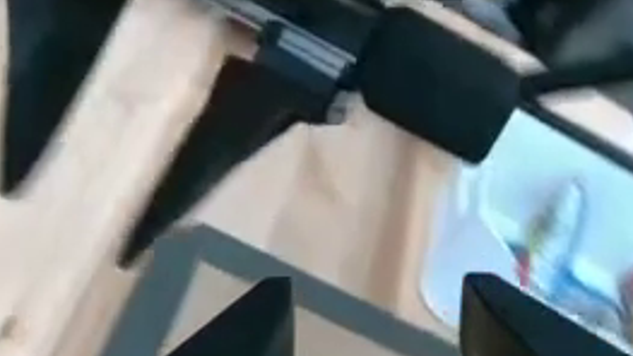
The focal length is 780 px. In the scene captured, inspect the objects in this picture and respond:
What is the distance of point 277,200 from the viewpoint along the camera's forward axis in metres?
0.493

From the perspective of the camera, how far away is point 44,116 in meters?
0.229

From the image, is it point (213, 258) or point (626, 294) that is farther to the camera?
point (626, 294)

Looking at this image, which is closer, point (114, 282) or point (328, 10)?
point (328, 10)

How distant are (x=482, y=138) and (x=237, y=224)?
28.8 centimetres

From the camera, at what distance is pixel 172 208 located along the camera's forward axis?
0.735 ft

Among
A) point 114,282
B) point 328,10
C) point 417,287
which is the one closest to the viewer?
point 328,10

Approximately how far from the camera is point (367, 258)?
0.494 metres

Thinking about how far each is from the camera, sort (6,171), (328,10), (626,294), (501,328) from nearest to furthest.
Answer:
(501,328) → (328,10) → (6,171) → (626,294)

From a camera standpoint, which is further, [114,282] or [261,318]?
[114,282]

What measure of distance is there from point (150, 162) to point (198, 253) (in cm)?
6.9

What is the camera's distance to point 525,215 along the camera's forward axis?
1.882 feet

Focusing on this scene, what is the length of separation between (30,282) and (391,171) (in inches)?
10.75

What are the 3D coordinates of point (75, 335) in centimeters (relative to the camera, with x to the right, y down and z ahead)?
(-11.5, 7.5, 37.2)

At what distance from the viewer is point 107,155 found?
0.455 m

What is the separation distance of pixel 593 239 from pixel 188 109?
0.310 meters

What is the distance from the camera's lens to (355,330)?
1.478 ft

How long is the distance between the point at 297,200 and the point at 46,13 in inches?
11.87

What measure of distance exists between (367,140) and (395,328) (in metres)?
0.162

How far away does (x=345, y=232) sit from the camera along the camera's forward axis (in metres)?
0.502

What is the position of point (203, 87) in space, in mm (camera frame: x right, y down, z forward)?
(-78, -62, 534)

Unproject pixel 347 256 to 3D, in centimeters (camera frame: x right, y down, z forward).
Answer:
(1.9, 4.9, 48.8)

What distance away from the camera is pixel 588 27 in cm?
269.3
